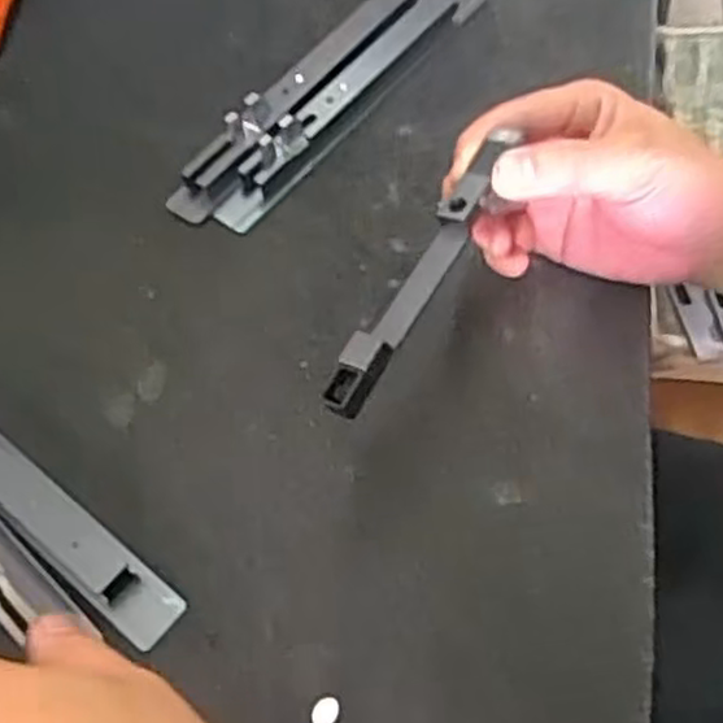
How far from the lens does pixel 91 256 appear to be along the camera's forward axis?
468 millimetres

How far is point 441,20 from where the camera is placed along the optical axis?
1.709 feet

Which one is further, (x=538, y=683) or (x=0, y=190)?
(x=0, y=190)

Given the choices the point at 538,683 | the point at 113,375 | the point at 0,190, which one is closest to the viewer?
the point at 538,683

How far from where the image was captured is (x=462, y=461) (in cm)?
39.6

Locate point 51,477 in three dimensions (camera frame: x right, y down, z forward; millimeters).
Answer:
(-142, 53, 403)

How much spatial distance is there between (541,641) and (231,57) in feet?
1.25

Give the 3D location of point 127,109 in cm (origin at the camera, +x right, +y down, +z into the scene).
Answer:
(-13.6, -14.6, 51.7)

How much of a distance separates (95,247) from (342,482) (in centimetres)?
19.1

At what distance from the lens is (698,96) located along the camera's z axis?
1225mm

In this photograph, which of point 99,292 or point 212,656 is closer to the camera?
point 212,656

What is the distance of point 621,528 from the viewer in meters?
0.37

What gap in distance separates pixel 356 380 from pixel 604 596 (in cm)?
13.8

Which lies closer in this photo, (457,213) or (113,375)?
(457,213)

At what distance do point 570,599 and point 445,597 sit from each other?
5.1cm

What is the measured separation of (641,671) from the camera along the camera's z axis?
350mm

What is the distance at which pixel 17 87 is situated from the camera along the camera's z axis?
0.53 meters

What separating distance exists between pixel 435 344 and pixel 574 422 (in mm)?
73

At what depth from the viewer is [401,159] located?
0.48 meters

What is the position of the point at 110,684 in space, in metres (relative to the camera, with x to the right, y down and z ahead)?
(-0.072, 0.093, 0.253)

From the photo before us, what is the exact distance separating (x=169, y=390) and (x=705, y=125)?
967mm

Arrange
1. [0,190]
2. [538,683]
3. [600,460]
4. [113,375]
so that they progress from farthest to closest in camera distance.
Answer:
[0,190] → [113,375] → [600,460] → [538,683]

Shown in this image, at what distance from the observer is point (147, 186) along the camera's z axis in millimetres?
488
